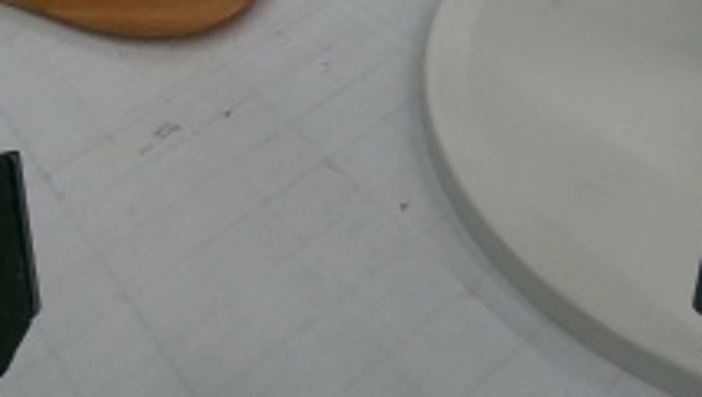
The distance between the camera and the surface at (355, 221) comes out to 20 centimeters.
Seen from the camera, the surface at (247, 293) lies at a depth of 19 centimeters.
The surface at (529, 67) sits 22 centimeters from the camera.
